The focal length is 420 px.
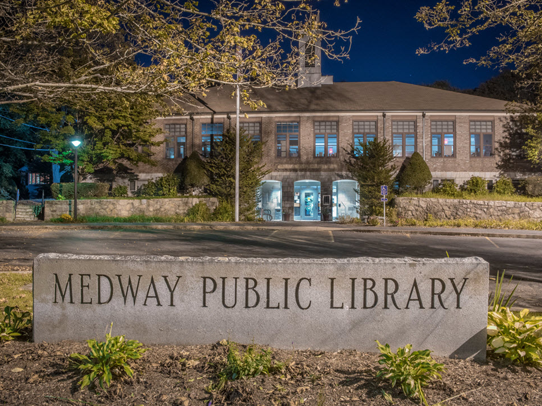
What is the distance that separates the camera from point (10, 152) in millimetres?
40074

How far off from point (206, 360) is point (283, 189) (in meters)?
27.4

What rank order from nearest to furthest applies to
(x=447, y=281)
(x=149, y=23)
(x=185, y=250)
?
(x=447, y=281) → (x=149, y=23) → (x=185, y=250)

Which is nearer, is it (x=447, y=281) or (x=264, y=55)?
(x=447, y=281)

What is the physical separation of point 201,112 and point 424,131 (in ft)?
55.4

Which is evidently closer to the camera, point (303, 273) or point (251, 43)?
point (303, 273)

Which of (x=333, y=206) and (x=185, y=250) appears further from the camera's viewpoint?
(x=333, y=206)

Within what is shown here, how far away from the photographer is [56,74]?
13.3 metres

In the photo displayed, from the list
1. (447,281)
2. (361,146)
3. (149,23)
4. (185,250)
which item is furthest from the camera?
(361,146)

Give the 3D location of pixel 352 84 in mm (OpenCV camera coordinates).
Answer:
(6895, -9980, 35101)

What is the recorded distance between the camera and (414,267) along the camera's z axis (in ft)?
13.2

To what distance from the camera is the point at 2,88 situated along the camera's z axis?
8.54 metres

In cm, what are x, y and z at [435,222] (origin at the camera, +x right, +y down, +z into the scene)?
(906, 109, 2293)

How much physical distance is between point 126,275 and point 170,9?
581 cm

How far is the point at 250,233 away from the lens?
18.8 meters

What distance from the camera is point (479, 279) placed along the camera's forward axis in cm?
395

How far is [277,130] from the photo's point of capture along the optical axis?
32121 millimetres

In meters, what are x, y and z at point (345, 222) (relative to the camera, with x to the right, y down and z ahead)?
(4.61, 1.22, 25.80)

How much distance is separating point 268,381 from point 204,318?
1.02m

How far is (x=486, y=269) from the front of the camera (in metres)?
3.93

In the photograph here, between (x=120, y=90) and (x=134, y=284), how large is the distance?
629 centimetres

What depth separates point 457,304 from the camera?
3.98 metres

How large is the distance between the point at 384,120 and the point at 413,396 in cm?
2958
